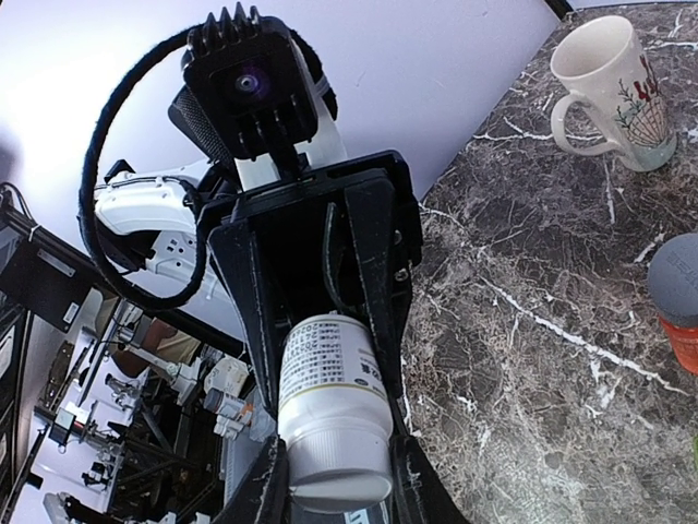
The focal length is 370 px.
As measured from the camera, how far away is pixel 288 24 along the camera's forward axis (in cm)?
54.0

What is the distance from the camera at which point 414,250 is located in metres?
0.190

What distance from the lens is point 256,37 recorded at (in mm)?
96

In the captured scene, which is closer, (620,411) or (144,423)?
(620,411)

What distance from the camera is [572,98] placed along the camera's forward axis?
0.258m

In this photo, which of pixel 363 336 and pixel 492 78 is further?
pixel 492 78

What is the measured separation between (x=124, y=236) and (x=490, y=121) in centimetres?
59.6

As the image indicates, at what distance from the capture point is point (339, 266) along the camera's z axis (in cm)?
14.5

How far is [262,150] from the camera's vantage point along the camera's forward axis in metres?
0.133

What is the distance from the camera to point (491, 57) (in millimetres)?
605

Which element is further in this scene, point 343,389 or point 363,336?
point 363,336

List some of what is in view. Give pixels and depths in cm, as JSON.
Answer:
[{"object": "ribbed white cap", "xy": [336, 464], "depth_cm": 7.9}]

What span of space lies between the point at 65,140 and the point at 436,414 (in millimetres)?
754

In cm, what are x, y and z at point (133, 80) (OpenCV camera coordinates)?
(-7.7, -6.8, 11.4)

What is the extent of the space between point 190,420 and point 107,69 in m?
3.790

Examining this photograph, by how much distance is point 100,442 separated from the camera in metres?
2.477

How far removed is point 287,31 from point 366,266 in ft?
0.272

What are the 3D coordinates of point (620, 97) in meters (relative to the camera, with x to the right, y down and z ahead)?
(0.237, -0.139, 0.232)
